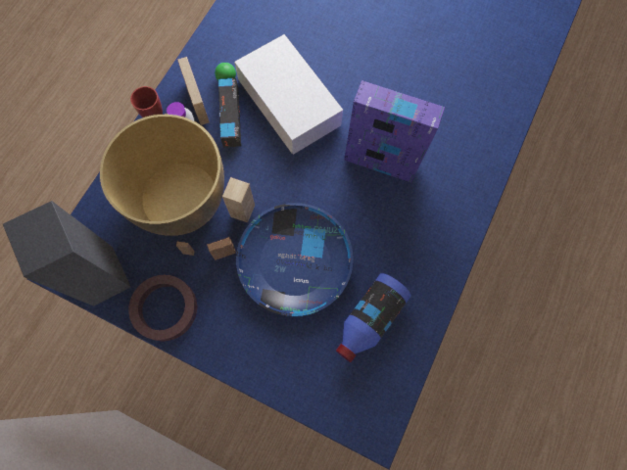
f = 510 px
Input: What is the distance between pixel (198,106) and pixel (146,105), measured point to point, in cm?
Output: Roughly 12 centimeters.
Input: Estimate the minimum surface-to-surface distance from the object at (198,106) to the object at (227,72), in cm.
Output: Roughly 4 centimeters.
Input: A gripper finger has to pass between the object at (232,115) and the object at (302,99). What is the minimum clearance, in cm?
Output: Roughly 1 centimeter.
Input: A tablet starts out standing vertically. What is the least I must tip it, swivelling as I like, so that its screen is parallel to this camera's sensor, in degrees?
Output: Roughly 73 deg.
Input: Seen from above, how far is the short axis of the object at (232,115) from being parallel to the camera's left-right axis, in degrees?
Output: Roughly 8 deg.
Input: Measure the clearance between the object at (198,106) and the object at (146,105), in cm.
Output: Roughly 5 centimeters.
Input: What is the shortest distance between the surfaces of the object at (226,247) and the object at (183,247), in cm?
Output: Roughly 3 centimeters.
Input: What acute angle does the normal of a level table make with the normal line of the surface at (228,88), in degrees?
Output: Roughly 0 deg.
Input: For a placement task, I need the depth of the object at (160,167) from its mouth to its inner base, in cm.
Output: Roughly 12 centimeters.
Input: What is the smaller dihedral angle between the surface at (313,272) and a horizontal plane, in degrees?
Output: Roughly 0 deg.
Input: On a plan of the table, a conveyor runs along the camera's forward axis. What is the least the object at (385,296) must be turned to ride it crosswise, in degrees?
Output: Roughly 53 deg.
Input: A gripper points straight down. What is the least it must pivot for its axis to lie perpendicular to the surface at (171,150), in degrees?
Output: Roughly 72 deg.
